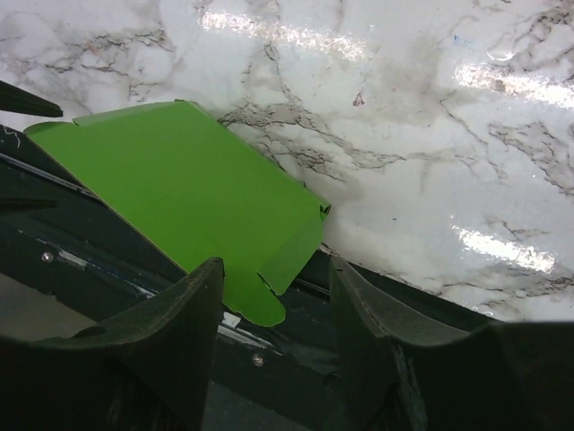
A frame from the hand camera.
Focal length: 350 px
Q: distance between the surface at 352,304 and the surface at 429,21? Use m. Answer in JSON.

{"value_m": 0.190}

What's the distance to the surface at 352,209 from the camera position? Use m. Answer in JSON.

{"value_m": 0.247}

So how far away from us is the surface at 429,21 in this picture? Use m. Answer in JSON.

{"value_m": 0.206}

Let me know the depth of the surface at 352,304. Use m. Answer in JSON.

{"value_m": 0.093}

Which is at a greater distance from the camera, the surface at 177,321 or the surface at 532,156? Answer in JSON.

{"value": "surface at 532,156"}

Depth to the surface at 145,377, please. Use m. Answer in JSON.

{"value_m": 0.069}

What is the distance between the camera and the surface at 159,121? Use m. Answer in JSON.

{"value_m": 0.212}

